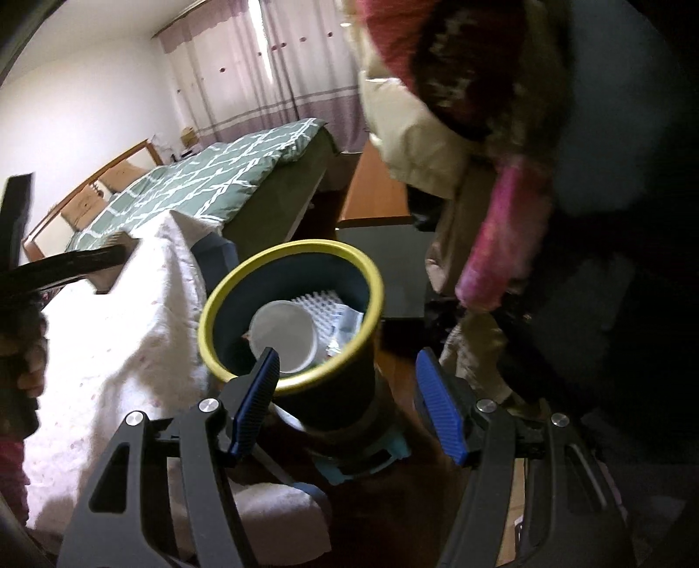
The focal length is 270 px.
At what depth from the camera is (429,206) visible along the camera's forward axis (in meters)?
0.406

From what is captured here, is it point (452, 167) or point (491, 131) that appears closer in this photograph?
point (491, 131)

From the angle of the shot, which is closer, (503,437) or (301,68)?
(503,437)

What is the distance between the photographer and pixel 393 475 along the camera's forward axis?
0.670m

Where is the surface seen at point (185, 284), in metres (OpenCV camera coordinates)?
(-0.268, -0.004, 0.391)

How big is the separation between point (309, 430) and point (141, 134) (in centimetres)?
349.6

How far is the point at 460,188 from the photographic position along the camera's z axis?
253 millimetres

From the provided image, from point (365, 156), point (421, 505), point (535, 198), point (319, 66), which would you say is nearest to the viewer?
point (535, 198)

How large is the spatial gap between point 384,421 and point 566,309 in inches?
17.23

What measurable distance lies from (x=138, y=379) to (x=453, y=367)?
0.481m

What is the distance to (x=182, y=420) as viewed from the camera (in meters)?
0.062

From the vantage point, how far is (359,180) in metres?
0.815

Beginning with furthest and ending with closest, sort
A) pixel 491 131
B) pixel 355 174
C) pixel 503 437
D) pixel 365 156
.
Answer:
1. pixel 365 156
2. pixel 355 174
3. pixel 491 131
4. pixel 503 437

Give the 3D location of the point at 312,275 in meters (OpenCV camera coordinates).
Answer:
(-0.051, -0.017, 0.403)

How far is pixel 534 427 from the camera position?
0.066 meters

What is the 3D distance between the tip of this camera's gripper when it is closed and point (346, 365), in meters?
0.115

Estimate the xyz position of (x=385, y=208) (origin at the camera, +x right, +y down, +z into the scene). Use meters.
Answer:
(0.098, -0.196, 0.653)

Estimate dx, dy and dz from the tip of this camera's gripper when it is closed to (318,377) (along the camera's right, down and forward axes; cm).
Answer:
(-2.6, 4.4, 10.0)

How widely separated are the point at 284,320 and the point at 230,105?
10.747ft

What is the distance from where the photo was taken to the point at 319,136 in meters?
1.741

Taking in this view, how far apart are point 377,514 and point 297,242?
31.21 inches

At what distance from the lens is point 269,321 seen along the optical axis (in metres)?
0.314

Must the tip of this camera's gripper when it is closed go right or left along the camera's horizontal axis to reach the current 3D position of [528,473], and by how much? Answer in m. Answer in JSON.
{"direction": "right", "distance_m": 0.056}

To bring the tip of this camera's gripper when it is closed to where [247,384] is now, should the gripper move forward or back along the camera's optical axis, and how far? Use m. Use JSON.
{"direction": "back", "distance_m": 0.043}

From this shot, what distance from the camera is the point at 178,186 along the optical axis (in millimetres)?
1409

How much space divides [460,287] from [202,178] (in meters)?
1.598

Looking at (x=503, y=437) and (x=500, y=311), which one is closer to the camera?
(x=503, y=437)
